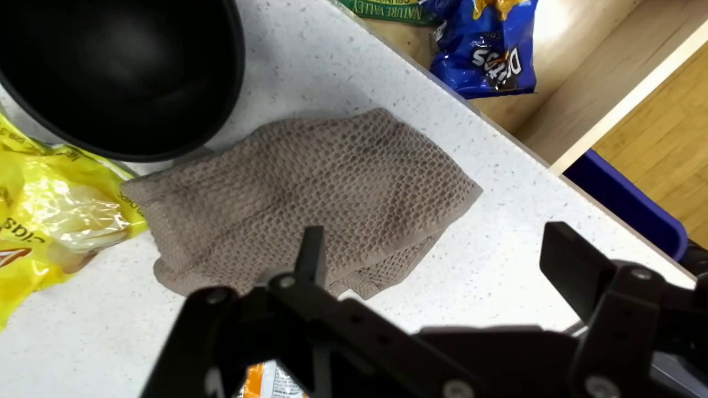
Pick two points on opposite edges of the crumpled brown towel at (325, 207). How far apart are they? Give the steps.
True size ≈ 21.0 cm
Edges: (156, 275), (451, 158)
Size in pixels = √((451 - 156)² + (275 - 158)²) = 317 px
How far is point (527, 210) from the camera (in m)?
0.300
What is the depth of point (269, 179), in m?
0.238
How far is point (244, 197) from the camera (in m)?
0.243
